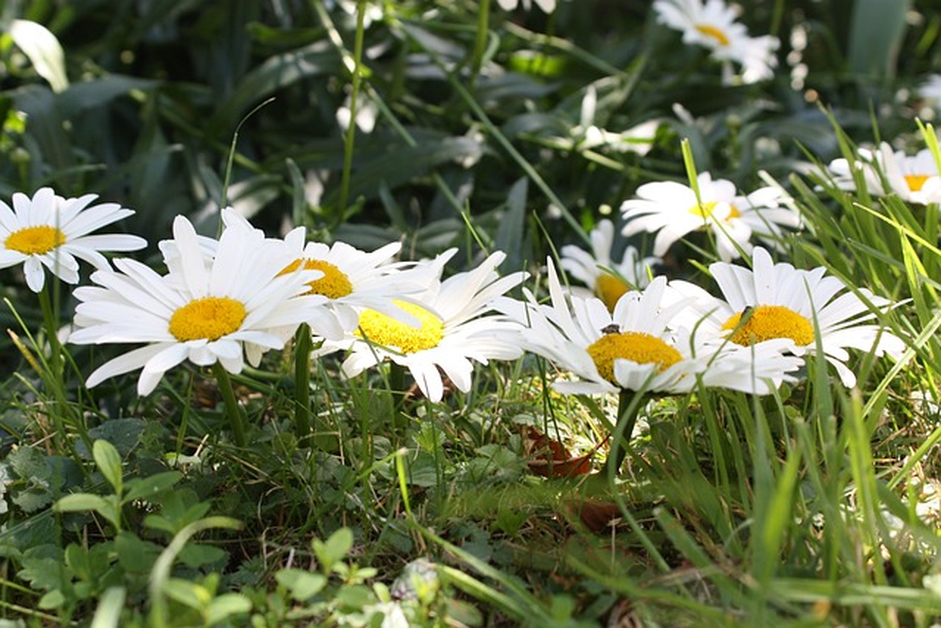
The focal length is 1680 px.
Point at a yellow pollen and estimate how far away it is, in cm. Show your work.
Pixel: (631, 352)
Edges: (588, 353), (678, 352)
Size in the image = √((678 - 588)² + (353 - 352)²) = 90 px
Actual size ≈ 2.3 cm
Depth = focal length × actual size / size in the image = 1680 × 2.3 / 90 = 42.9 cm
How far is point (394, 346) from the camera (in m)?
0.46
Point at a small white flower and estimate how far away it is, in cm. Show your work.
Pixel: (640, 344)
Edges: (513, 312), (787, 377)
Size in the image = √((787 - 513)² + (377 - 312)²) = 282 px
Actual size ≈ 7.3 cm
Depth = focal length × actual size / size in the image = 1680 × 7.3 / 282 = 43.5 cm
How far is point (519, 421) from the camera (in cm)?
48.6
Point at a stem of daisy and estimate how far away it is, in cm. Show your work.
Pixel: (302, 384)
Edges: (302, 324), (302, 446)
Size in the image = 446 - 324 = 122 px
Actual size ≈ 3.4 cm
Depth = focal length × actual size / size in the image = 1680 × 3.4 / 122 = 46.8 cm
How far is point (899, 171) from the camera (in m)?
0.57
